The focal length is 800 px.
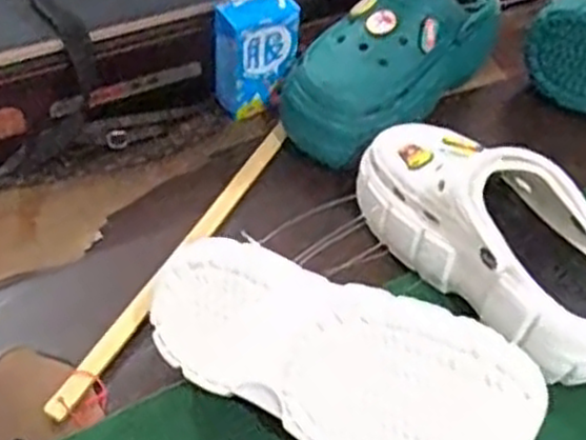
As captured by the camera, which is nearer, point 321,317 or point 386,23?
point 321,317

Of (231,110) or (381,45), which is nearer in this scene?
(381,45)

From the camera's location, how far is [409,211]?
608 mm

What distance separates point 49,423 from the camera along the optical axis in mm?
510

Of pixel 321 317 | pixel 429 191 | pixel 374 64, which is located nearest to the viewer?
pixel 321 317

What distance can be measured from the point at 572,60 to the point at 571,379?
33.3 centimetres

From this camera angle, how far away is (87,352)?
55.3 centimetres

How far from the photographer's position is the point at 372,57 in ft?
2.232

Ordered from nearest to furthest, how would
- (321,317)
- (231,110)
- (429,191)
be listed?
(321,317) → (429,191) → (231,110)

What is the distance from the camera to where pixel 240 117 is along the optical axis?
29.55 inches

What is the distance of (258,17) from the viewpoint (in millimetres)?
695

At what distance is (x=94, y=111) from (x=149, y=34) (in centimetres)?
8.4

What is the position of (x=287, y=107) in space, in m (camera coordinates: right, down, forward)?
(-0.006, -0.099, 0.712)

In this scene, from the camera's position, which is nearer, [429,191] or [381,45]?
[429,191]

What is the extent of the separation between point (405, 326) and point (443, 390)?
4.0cm

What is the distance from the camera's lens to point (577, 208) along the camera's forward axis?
0.566m

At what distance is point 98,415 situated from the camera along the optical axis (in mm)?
527

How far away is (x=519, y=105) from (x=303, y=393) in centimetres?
44.4

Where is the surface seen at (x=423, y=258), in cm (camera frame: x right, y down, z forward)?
(9.5, 2.9, 60.8)

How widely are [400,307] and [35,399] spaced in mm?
251

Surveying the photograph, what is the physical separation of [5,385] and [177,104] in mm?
314

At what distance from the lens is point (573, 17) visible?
2.431 ft

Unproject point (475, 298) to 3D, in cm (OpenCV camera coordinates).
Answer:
(12.3, 5.4, 56.6)
